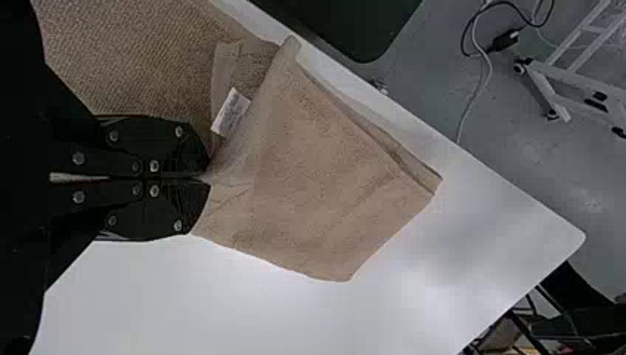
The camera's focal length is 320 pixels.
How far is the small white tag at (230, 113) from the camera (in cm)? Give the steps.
True size: about 3.3 cm
Opposite edges: (220, 135), (241, 94)
Apparent size = sqrt((241 - 220)^2 + (135 - 94)^2) = 46 px
Depth = focal length * true size / apparent size = 320 * 3.3 / 46 = 23.0 cm
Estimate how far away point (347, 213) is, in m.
0.34
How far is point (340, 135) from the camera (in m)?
0.28
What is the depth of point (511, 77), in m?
1.39
